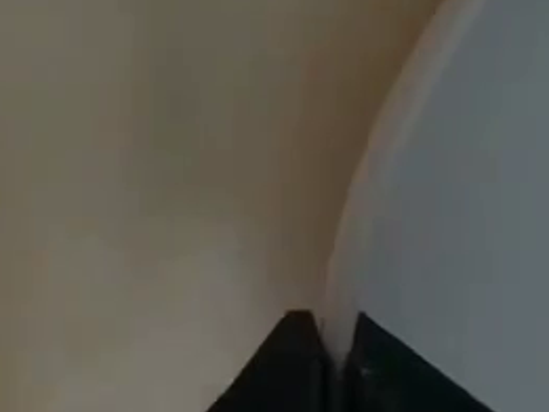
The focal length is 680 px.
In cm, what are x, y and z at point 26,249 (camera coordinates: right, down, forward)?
(-5.3, 0.9, 14.4)

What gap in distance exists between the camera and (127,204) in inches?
5.71

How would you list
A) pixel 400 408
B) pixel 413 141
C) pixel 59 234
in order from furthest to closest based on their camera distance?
pixel 59 234 > pixel 413 141 > pixel 400 408

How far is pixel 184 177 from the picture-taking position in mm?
146

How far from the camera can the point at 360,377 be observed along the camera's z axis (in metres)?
0.082

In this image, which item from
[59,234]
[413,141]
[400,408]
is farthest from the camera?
[59,234]

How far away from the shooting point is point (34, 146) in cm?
13.8

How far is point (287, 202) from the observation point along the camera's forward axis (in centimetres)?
15.2

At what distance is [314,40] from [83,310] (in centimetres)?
7.7

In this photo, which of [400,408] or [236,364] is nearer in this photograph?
[400,408]

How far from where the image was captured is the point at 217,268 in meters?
0.153

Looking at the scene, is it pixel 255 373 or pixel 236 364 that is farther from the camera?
pixel 236 364

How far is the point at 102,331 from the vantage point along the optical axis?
15.2cm

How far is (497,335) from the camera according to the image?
133 millimetres

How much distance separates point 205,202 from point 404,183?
0.047 metres

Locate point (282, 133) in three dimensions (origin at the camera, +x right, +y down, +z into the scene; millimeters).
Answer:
(2, -15, 147)

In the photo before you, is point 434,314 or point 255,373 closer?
point 255,373

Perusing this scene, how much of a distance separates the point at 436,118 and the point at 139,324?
79mm

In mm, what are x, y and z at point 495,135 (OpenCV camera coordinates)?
(41, -13, 126)

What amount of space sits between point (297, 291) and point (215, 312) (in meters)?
0.020

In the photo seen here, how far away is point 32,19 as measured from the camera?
132mm

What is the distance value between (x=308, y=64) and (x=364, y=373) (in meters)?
0.080
